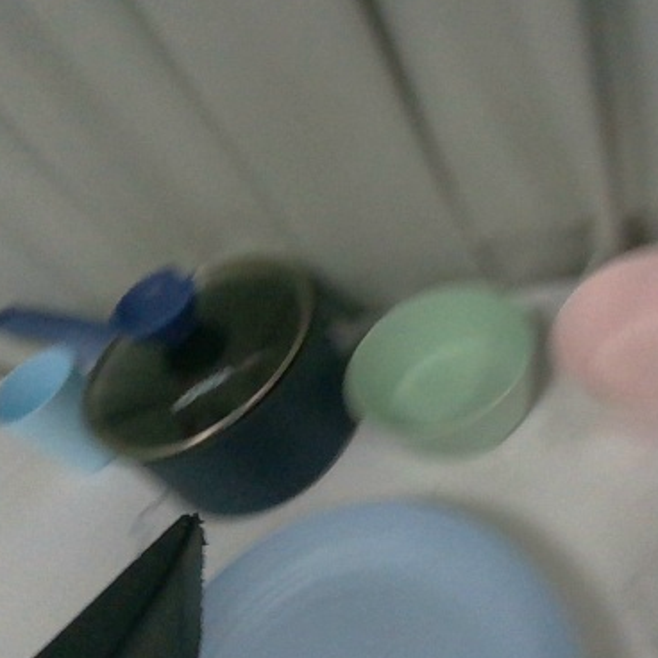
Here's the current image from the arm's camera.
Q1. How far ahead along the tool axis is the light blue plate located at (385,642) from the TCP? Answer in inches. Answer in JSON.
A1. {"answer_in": 6.5}

